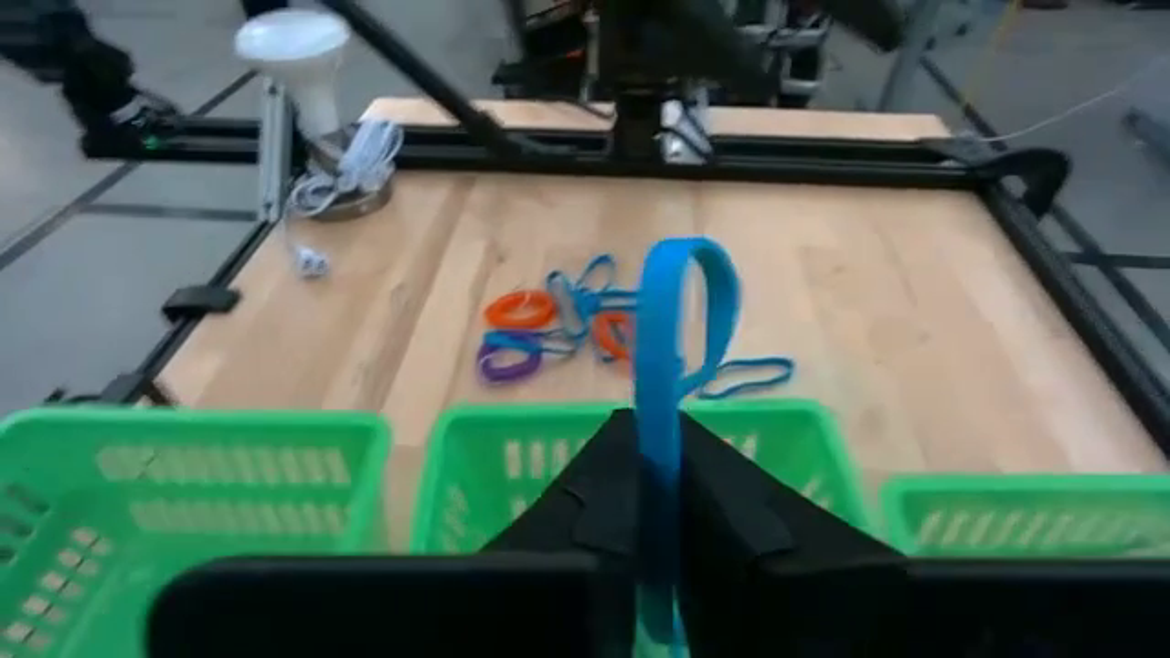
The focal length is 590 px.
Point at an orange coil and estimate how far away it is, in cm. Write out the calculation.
Location: (521, 309)
Edge pixels: (485, 309), (556, 309)
Size in pixels = 556 - 485 = 71 px
True size ≈ 5.9 cm
Distance = focal length · true size / size in pixels = 590 · 5.9 / 71 = 49.0 cm
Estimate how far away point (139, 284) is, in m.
1.813
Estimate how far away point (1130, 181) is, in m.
2.261
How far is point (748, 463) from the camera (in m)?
0.080
